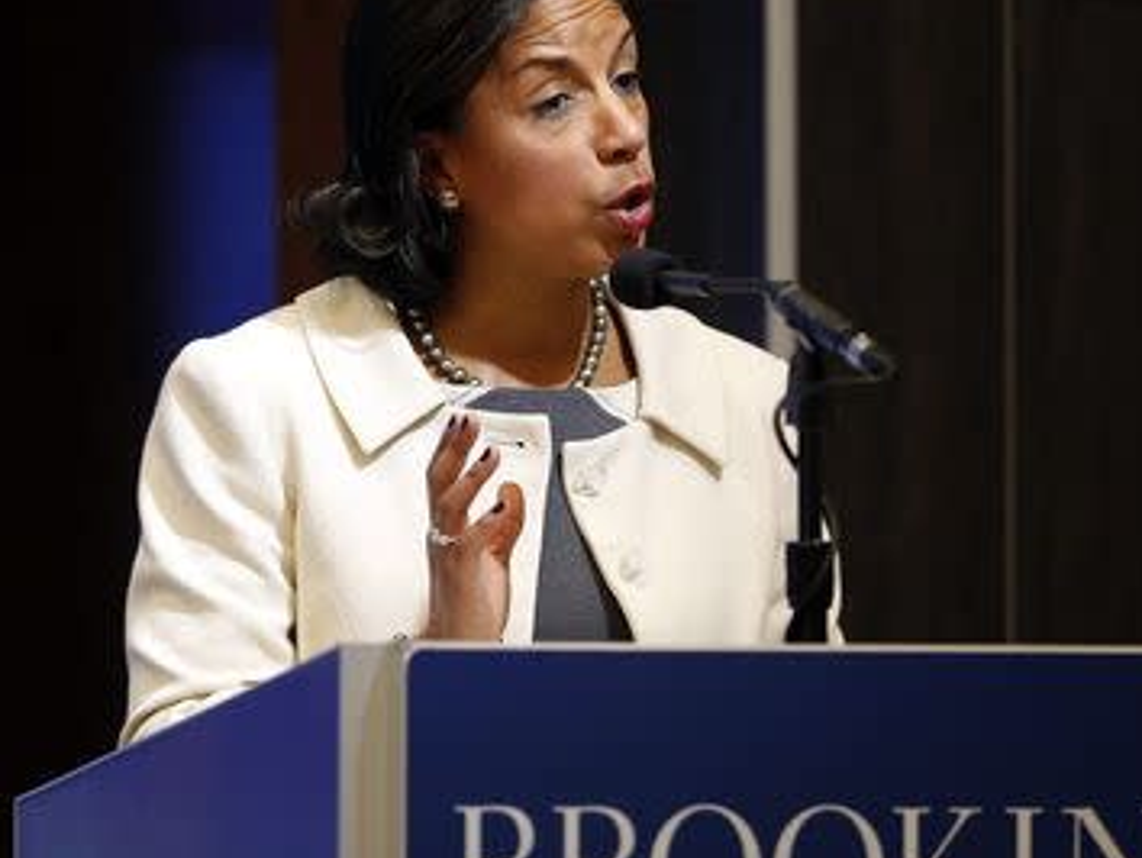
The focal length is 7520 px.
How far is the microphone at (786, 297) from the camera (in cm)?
612.7
